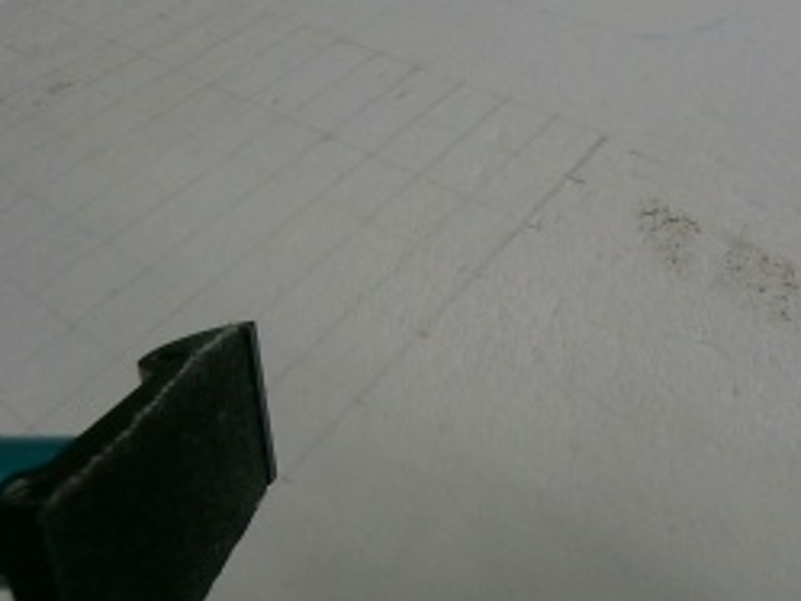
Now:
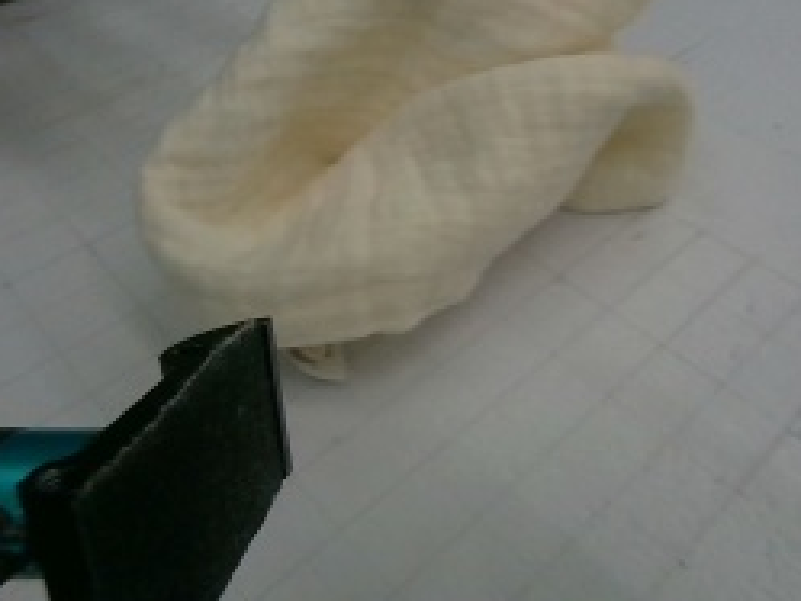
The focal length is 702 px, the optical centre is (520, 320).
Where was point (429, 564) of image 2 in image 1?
hidden
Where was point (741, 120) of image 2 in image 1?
out of view
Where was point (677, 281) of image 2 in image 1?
[435, 124]
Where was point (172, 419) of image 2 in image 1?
on the gripper
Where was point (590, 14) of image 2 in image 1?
out of view
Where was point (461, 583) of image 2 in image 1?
hidden
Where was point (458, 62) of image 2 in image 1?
out of view
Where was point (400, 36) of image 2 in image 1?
out of view
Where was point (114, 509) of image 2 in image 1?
on the gripper
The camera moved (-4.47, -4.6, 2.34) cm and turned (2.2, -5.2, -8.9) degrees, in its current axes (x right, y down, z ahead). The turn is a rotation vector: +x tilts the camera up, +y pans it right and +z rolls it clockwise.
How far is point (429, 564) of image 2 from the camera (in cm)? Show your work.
Same point in image 1: hidden, so can't triangulate
Estimated depth ≈ 15.4 cm
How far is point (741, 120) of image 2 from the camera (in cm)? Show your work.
Same point in image 1: out of view, so can't triangulate
Estimated depth ≈ 26.9 cm
